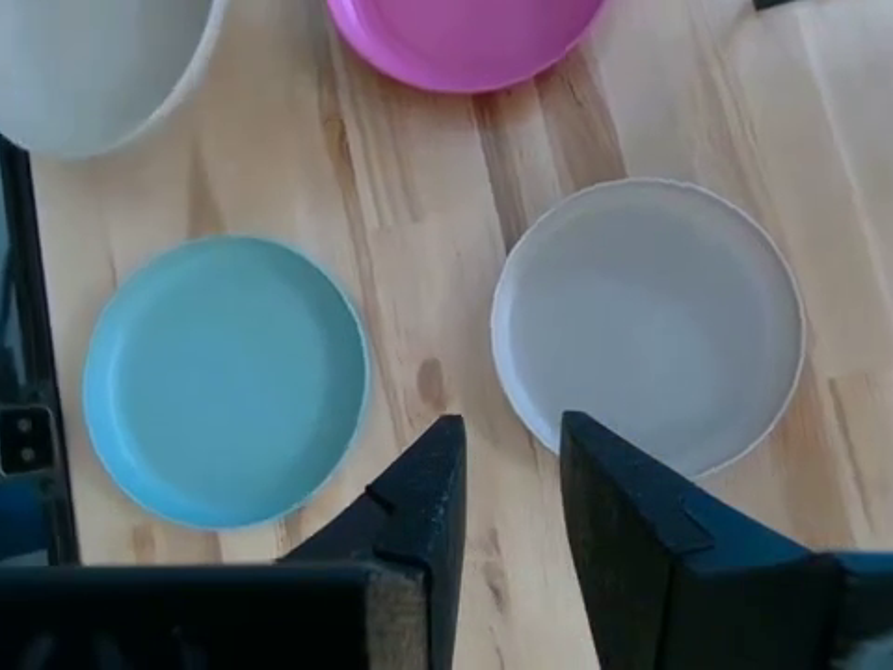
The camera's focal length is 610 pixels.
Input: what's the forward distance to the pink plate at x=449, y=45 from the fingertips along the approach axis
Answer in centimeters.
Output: 35.7 cm more.
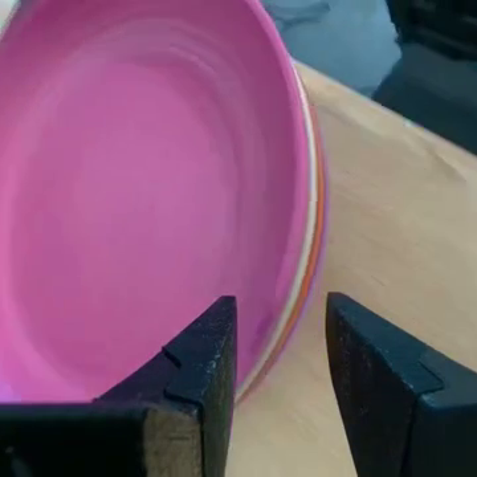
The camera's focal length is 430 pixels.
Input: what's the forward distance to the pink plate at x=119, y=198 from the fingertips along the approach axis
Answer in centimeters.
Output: 11.7 cm more.
